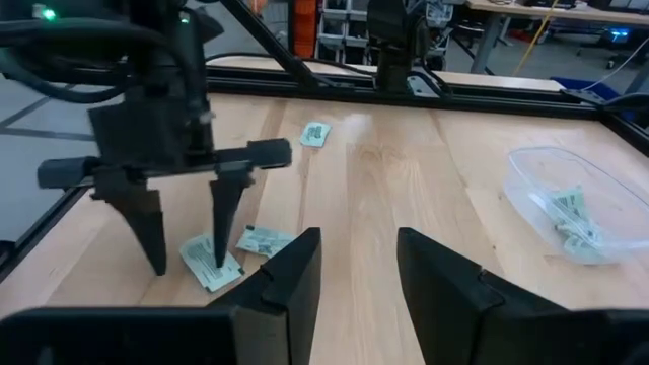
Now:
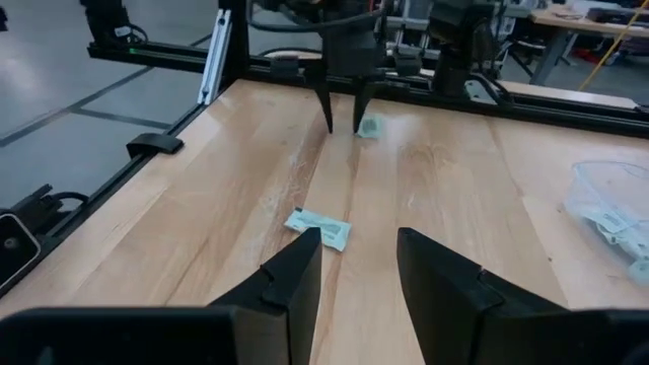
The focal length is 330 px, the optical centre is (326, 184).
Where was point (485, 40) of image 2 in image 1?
[424, 36]
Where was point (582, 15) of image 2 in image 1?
[511, 0]
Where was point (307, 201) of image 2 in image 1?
[259, 217]
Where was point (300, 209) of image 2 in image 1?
[252, 227]
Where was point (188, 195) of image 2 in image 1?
hidden
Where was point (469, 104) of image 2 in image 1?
[412, 99]
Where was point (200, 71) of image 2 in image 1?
hidden
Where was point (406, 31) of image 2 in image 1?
[351, 24]
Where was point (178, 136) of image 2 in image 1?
hidden
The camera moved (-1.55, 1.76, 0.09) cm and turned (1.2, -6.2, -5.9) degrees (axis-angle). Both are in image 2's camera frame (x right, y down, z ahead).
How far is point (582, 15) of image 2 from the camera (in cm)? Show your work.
In image 1: (511, 0)
Lens distortion: small
Without the rotation = (511, 0) rotated by (-1.2, 6.2, 5.9) degrees = (578, 19)
Disparity in x = 578 − 582 = -4 px, too small to triangulate
Depth ≈ 184.4 cm
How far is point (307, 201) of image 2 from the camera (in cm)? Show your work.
In image 1: (259, 217)
Lens distortion: small
Without the rotation = (259, 217) rotated by (-1.2, 6.2, 5.9) degrees = (292, 218)
Disparity in y = 218 − 201 = 17 px
Pixels from centre = 218 − 184 = 34 px
Depth = (focal length × move down − pixels from centre × move ahead) ÷ disparity = (330 × 1.76 − 34 × 0.09) ÷ 17 = (580.8 − 3.06) ÷ 17 = 577.74 ÷ 17 = 34.0 cm
